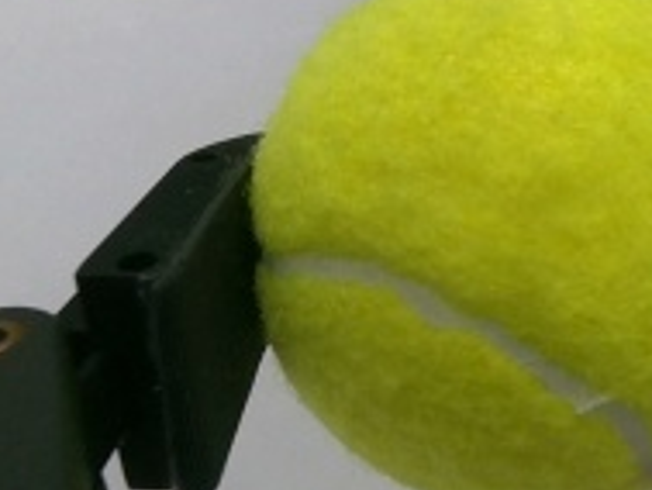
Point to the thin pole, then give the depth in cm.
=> I can't spot any thin pole.
Measure the straight-line distance from the surface at column 408, row 167 to the surface at column 394, row 384. Measure in cm. Round it.
=> The real-world distance between the surface at column 408, row 167 and the surface at column 394, row 384 is approximately 2 centimetres.
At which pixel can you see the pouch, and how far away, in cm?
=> I can't see the pouch here.
does the surface at column 584, row 405 sit further than 8 centimetres away from the lens
Return a boolean.
=> false
Which lies at the greater depth: the surface at column 63, row 153 or the ball seen at column 539, row 229?
=> Between the surface at column 63, row 153 and the ball seen at column 539, row 229, the greater distance from the camera belongs to the surface at column 63, row 153.
